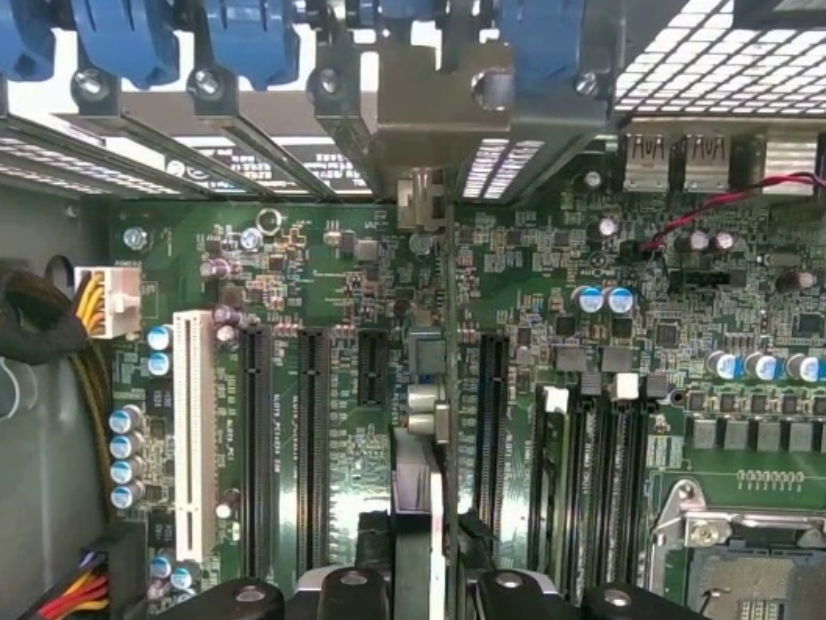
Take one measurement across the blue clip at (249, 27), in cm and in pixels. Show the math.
Real span ≈ 1.2 cm
Opposite edges: (209, 33), (291, 21)
Apparent span = √((291 − 209)² + (33 − 21)²) = 83 px
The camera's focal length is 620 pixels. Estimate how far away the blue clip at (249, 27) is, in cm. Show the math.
Distance from the camera = focal length × real span ÷ apparent span = 620 × 1.2 ÷ 83 = 9.0 cm
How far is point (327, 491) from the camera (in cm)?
21.7
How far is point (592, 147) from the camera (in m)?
0.18
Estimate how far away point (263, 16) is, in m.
0.09
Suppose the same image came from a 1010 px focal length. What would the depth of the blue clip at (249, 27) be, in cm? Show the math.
Distance from the camera = focal length × real span ÷ apparent span = 1010 × 1.2 ÷ 83 = 14.6 cm
